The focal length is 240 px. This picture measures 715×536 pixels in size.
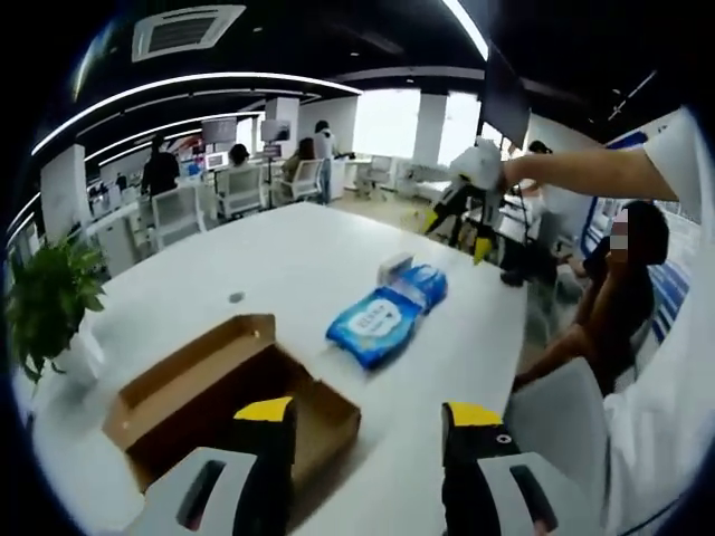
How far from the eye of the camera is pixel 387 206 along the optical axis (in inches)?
156.24

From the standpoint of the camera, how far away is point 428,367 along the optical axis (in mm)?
399

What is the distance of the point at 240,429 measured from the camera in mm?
68

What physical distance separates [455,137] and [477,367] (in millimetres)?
5075

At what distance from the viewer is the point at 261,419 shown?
7.8 cm

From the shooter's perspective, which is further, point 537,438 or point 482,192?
point 482,192

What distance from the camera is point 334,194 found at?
3.93 meters

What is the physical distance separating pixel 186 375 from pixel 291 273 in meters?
0.39

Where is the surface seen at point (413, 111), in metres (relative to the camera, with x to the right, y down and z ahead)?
(0.983, -3.934, 4.025)

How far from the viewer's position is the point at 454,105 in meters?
3.57

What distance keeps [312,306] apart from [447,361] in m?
0.31

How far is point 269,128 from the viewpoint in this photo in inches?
107.22

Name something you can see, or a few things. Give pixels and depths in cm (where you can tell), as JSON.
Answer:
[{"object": "person", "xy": [620, 279]}, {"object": "white table", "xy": [291, 246], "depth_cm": 75.1}, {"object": "potted plant", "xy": [50, 302]}, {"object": "blue wet-wipe pack", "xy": [372, 325], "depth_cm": 42.0}, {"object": "smaller blue tissue pack", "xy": [425, 285], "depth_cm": 53.2}, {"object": "brown cardboard shoe box", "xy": [212, 391], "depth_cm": 23.2}]

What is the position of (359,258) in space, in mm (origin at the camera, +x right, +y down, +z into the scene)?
(-31, -95, 715)

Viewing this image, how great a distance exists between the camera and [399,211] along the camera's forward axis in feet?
12.27

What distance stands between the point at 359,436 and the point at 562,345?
0.83m

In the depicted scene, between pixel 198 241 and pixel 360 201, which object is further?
pixel 360 201

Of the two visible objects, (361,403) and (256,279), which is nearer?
(361,403)
